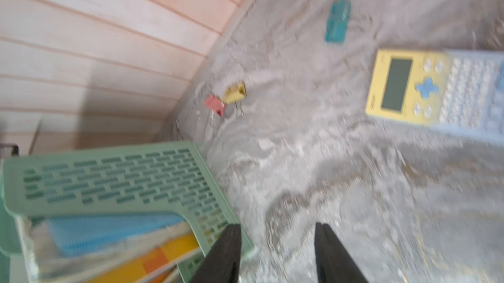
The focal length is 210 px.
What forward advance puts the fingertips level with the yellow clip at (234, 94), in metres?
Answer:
~0.311 metres
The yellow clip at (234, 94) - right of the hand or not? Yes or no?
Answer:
No
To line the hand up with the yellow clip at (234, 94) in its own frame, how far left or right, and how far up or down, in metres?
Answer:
0.090 metres left / 0.056 metres down
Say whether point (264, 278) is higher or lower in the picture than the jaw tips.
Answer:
Lower
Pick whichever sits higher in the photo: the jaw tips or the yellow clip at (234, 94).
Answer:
The yellow clip at (234, 94)
